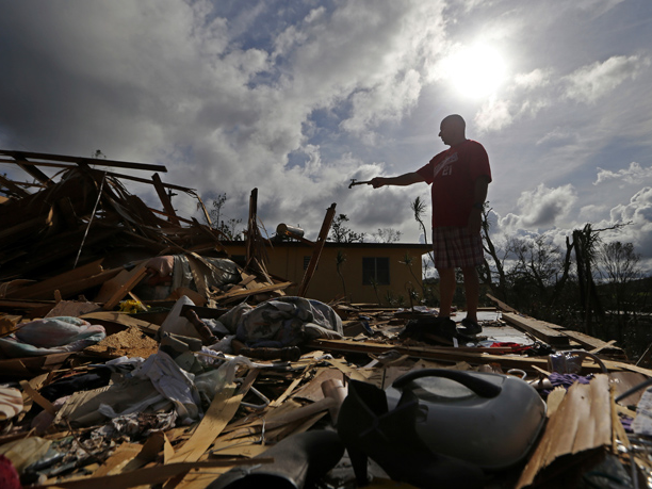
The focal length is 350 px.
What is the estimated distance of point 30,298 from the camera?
3.99 metres

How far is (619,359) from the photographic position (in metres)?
2.33

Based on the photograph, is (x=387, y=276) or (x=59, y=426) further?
(x=387, y=276)

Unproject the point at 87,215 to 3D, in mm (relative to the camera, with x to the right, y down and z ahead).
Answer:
(-3416, -413, 5312)

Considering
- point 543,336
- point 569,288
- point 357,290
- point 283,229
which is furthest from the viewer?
point 357,290

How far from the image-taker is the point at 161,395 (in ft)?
5.59

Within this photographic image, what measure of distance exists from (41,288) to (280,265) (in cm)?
1309

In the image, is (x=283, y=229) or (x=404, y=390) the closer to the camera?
(x=404, y=390)

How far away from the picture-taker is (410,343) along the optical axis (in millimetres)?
2736

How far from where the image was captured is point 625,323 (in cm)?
1039

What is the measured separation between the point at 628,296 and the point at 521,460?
14.3 m

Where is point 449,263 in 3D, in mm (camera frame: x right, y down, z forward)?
(1213, 189, 3317)

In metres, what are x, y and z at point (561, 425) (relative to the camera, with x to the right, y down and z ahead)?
(0.74, 0.56, 1.03)

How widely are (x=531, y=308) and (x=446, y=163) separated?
966 centimetres

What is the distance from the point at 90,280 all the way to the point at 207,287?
4.22ft

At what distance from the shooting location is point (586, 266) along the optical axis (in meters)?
5.50

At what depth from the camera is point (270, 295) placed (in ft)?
16.6

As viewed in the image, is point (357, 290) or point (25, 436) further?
point (357, 290)

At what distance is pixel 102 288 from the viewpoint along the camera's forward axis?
14.1 feet

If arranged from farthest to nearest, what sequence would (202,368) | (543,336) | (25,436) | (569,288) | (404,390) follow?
(569,288) → (543,336) → (202,368) → (25,436) → (404,390)

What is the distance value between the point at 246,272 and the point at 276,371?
4.01 m

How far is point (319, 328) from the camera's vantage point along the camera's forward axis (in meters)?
2.94

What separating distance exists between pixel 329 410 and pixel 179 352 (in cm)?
94
